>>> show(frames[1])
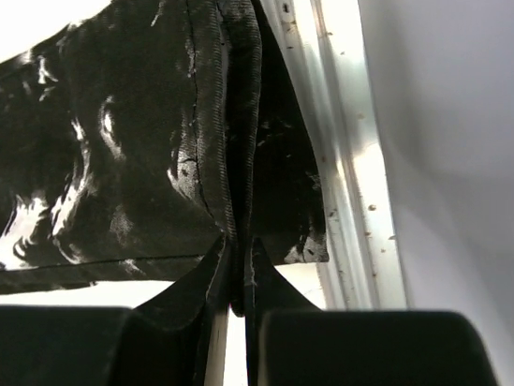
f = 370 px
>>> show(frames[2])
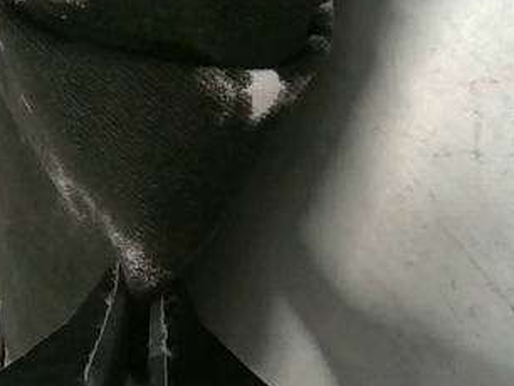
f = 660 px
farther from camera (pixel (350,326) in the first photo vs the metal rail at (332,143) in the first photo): the metal rail at (332,143) in the first photo
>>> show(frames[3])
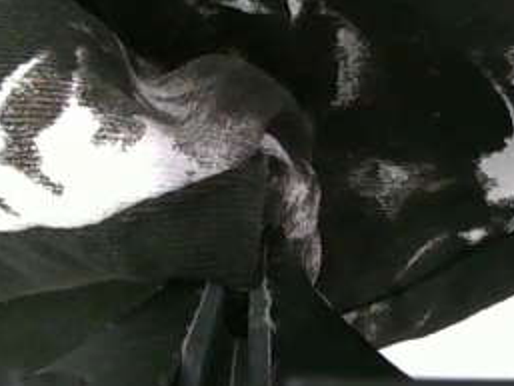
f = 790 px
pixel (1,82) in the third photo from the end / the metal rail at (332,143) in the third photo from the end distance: 217 mm
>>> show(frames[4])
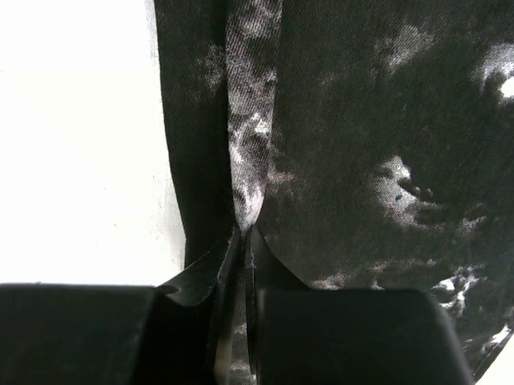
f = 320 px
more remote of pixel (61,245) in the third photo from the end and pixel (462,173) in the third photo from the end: pixel (61,245) in the third photo from the end
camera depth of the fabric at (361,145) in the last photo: 136 mm
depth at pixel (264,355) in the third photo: 88 mm
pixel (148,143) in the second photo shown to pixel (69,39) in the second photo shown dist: 26 mm
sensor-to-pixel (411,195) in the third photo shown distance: 198 mm
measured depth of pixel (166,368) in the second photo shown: 88 mm
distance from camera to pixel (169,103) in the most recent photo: 121 mm
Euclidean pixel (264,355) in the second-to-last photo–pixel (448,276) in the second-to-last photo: 133 mm
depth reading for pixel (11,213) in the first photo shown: 263 mm
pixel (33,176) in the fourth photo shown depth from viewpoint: 132 mm
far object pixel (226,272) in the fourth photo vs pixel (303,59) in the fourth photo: pixel (303,59) in the fourth photo
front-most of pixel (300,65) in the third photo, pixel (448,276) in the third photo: pixel (300,65) in the third photo
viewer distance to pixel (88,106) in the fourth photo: 123 mm
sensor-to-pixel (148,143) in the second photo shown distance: 126 mm
